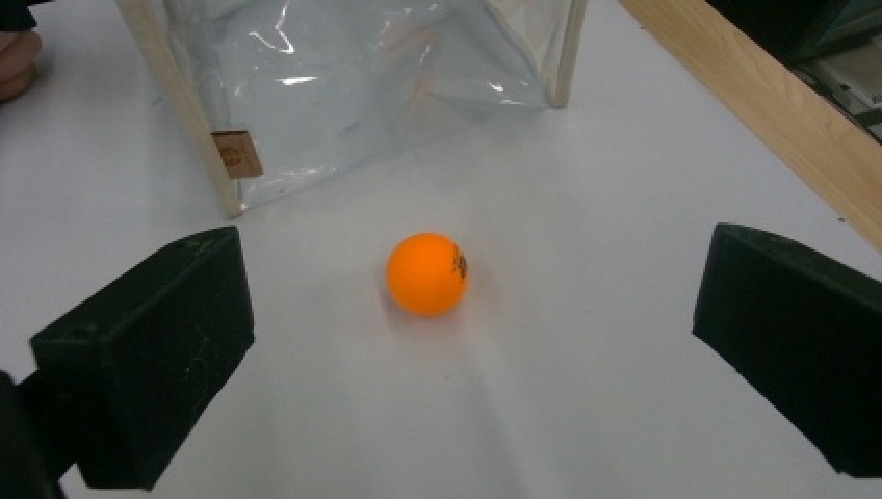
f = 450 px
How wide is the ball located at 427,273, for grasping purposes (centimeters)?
approx. 3.9 cm
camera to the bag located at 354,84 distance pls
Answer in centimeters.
approx. 32.2 cm
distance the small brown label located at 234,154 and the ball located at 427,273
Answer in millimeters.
approx. 118 mm
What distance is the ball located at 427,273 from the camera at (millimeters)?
approx. 208 mm
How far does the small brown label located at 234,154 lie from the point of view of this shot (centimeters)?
approx. 23.1 cm
